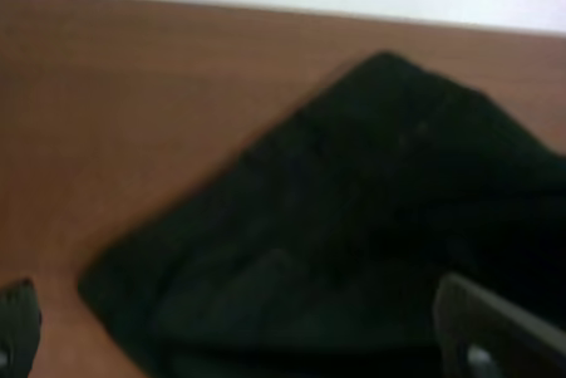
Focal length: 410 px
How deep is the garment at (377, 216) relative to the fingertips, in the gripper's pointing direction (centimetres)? 23.8 centimetres
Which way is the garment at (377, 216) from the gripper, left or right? right
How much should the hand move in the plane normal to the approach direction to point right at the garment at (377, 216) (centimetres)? 12.5 centimetres to the right, 14.2 centimetres down
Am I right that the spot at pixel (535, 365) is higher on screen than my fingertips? no
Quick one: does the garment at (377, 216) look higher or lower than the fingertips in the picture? higher
